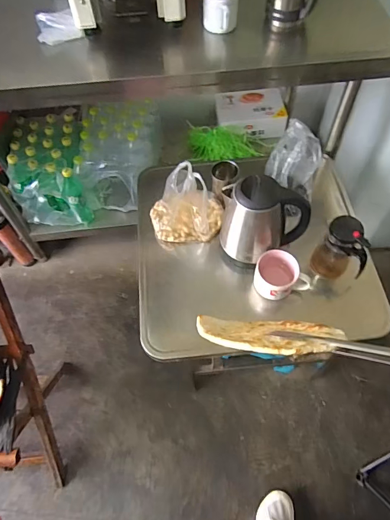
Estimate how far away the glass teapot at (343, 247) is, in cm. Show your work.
Edges: (339, 215), (338, 278)
Actual size ~ 14.9 cm
Apparent size = sqrt((339 - 338)**2 + (278 - 215)**2) = 63 px
Focal length ~ 380 px
Depth = focal length * actual size / apparent size = 380 * 14.9 / 63 = 89.9 cm
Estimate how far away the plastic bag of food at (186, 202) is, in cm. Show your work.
Edges: (186, 161), (186, 243)
Actual size ~ 20.6 cm
Apparent size = 243 - 161 = 82 px
Depth = focal length * actual size / apparent size = 380 * 20.6 / 82 = 95.5 cm
